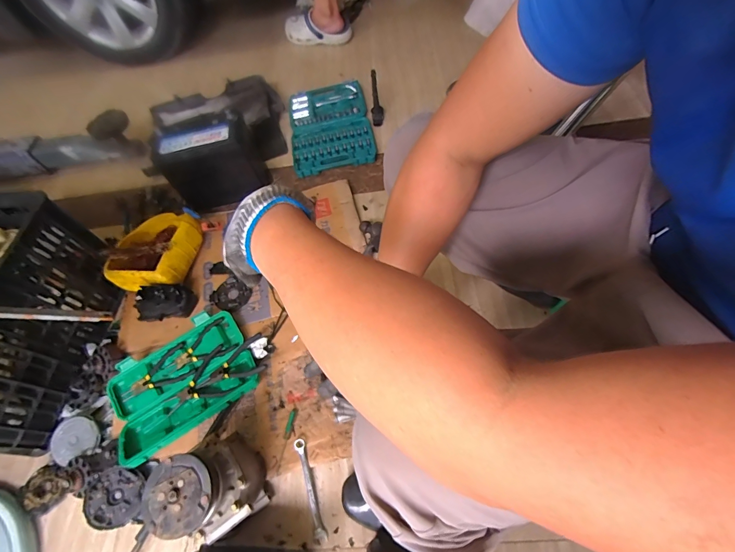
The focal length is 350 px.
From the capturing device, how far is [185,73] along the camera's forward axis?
1574 millimetres

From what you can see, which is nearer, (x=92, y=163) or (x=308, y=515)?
(x=308, y=515)

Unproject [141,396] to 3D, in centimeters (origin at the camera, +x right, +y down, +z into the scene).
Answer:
(-48.4, 25.8, 75.8)

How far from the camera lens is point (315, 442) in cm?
69.1

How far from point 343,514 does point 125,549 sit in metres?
0.411

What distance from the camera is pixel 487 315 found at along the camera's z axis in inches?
31.65

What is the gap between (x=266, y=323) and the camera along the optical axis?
842 millimetres

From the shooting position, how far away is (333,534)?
0.630 meters

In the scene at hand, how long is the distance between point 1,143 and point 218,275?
882mm

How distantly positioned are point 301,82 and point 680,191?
4.732 ft

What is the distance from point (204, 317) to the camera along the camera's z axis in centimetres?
81.3

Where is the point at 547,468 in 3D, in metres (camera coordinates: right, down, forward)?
(0.069, 0.074, 0.136)

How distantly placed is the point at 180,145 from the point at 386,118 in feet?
2.121

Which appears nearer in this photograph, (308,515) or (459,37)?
(308,515)

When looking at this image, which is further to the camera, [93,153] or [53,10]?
[53,10]

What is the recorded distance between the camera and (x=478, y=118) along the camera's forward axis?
1.092 ft

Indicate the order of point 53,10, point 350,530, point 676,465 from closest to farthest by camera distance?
1. point 676,465
2. point 350,530
3. point 53,10

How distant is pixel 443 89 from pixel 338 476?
1.299 meters

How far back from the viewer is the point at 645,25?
21.3cm

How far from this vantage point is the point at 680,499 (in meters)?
0.112

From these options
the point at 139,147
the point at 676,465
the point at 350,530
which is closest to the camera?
the point at 676,465

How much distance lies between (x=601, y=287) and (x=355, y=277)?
305mm

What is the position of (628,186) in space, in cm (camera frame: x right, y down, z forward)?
(29.5, -10.2, 40.1)
